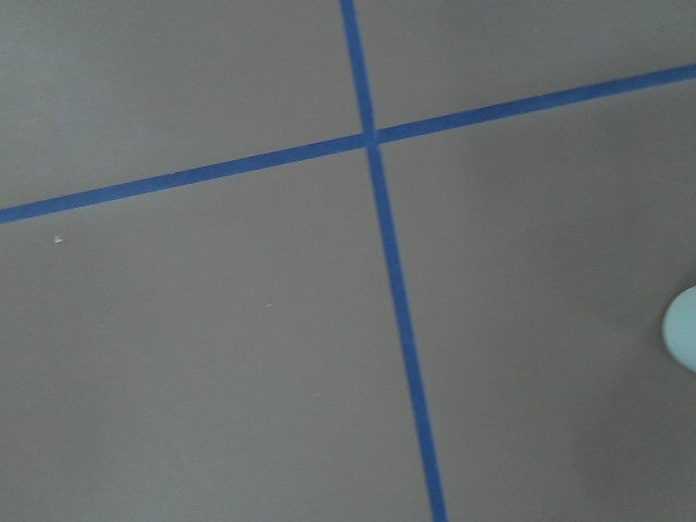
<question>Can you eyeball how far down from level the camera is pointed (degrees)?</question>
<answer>around 88 deg</answer>
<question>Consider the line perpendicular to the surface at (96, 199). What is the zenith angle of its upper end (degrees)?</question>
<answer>around 0 deg</answer>
